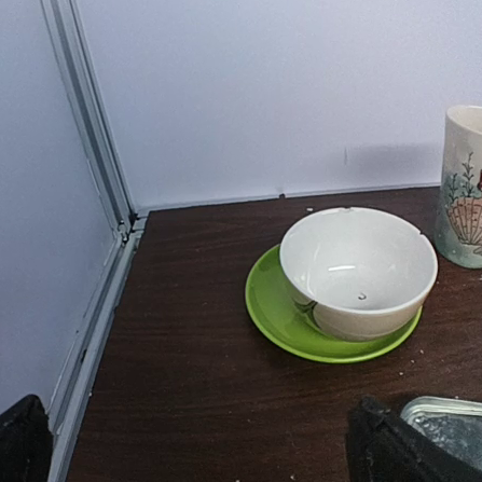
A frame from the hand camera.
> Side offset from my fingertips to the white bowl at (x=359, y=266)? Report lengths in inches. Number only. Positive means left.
-5.4
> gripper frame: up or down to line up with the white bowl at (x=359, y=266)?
down
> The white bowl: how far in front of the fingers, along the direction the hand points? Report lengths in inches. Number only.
7.4
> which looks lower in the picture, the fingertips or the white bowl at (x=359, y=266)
the fingertips
